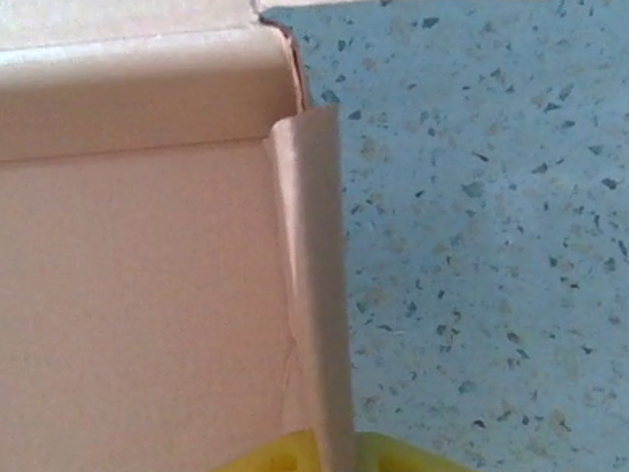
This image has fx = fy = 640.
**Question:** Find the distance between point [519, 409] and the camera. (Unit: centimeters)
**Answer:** 13.4 cm

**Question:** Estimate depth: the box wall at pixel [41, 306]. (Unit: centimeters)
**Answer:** 11.5 cm

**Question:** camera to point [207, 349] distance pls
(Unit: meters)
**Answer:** 0.112 m

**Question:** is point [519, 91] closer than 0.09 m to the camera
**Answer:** No

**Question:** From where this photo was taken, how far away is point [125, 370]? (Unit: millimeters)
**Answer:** 114 mm

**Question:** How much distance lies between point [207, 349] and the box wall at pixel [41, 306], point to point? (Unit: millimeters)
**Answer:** 32 mm

